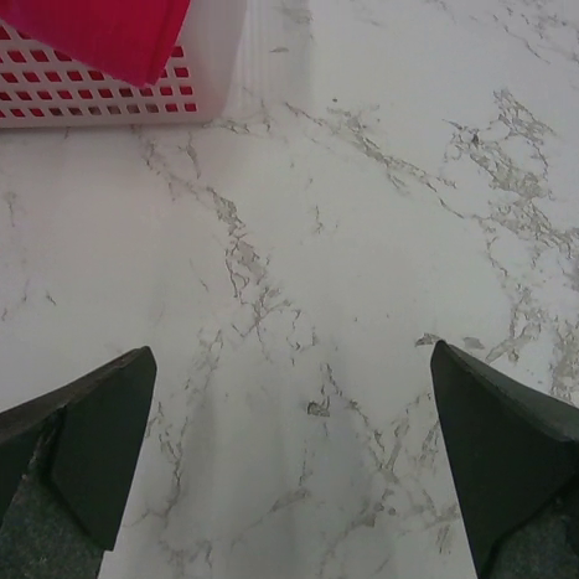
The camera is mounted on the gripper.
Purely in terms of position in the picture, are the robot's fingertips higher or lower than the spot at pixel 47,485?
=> higher
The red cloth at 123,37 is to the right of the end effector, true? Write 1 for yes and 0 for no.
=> 0
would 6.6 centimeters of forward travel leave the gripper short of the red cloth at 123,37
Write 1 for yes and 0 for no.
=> 1
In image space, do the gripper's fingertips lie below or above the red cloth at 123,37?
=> below
